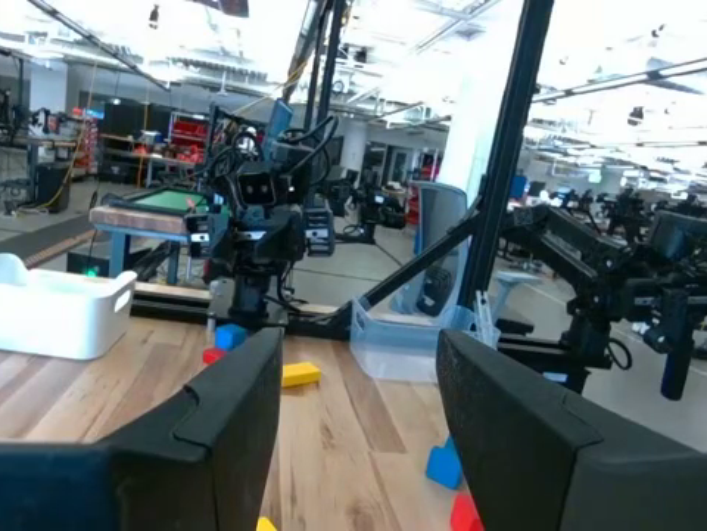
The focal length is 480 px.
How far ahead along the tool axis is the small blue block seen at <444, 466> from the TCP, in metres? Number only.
0.253
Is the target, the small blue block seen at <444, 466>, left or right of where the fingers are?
right
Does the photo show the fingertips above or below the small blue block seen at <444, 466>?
above
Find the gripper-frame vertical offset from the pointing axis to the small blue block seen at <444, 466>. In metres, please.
0.263 down
